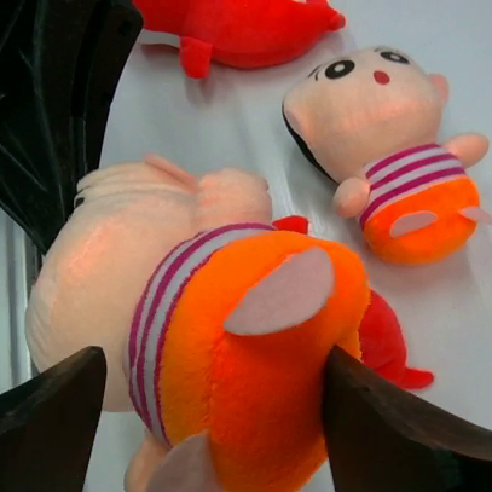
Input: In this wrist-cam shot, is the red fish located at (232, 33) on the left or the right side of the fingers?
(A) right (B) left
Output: (A)
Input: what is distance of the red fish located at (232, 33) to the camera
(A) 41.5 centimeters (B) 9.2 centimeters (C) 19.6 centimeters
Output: (A)
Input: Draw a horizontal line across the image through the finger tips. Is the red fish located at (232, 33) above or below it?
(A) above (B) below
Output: (A)
